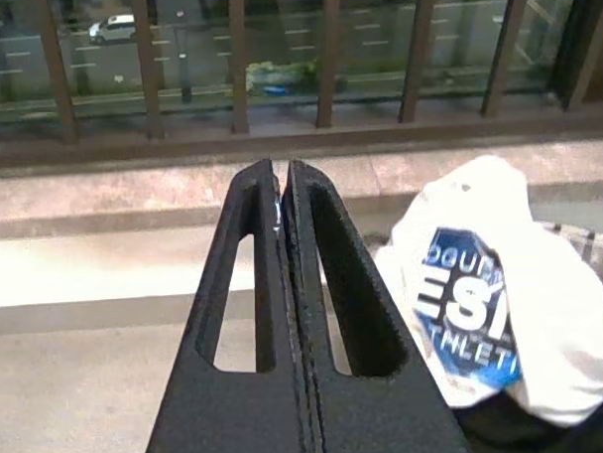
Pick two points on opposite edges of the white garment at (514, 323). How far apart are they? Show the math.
True span ≈ 28.0 cm
Opposite edges: (438, 180), (568, 425)
Apparent span = √((568 − 438)² + (425 − 180)²) = 277 px
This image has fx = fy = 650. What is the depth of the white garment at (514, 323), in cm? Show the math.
Distance from the camera = focal length × true span / apparent span = 650 × 28.0 / 277 = 65.7 cm
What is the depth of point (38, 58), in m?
0.923
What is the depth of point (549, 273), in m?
0.613
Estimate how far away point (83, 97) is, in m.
0.972
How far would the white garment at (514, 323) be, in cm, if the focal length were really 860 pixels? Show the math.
Distance from the camera = focal length × true span / apparent span = 860 × 28.0 / 277 = 86.9 cm
